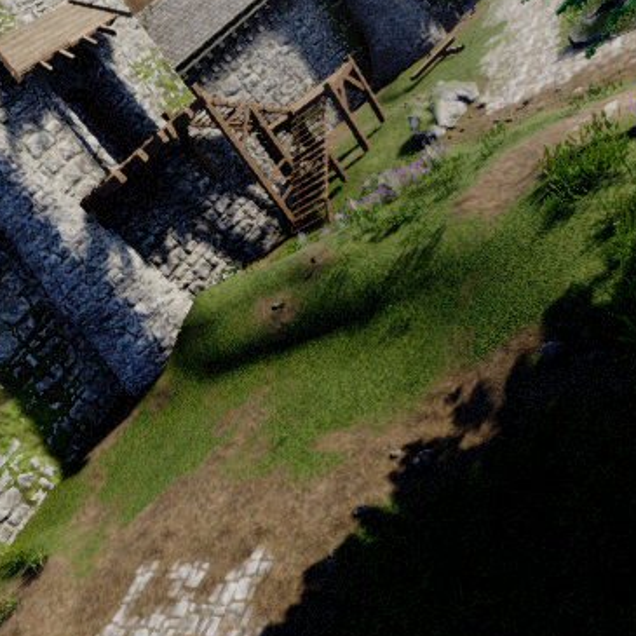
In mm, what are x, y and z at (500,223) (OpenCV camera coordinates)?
(3515, -1780, 12026)

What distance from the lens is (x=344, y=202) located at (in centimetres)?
2252

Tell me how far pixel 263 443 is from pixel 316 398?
62.5 inches

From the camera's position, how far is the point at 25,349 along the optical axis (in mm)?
17397

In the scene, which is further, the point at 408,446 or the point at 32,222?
the point at 32,222

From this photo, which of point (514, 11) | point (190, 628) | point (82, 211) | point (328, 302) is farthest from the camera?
point (514, 11)

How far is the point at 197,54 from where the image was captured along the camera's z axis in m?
26.9

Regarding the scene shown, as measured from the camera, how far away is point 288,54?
31.3 m

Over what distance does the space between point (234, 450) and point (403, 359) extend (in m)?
4.54

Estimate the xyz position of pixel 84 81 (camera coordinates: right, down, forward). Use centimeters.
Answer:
(-851, -845, 2016)

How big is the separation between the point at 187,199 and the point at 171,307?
221 inches

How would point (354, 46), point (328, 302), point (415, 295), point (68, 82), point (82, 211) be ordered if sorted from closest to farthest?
point (415, 295) < point (328, 302) < point (82, 211) < point (68, 82) < point (354, 46)

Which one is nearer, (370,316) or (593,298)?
(593,298)

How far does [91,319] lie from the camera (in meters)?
17.6

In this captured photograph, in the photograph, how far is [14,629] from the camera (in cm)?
1070

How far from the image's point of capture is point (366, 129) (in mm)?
28967

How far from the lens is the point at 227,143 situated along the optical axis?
77.9ft

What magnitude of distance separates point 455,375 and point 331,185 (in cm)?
1578

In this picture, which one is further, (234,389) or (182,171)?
(182,171)

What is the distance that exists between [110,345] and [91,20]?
1114 centimetres

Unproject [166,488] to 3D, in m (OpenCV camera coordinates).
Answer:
(-3.85, 4.33, 13.30)

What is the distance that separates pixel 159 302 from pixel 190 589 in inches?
415

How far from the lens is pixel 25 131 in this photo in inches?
655
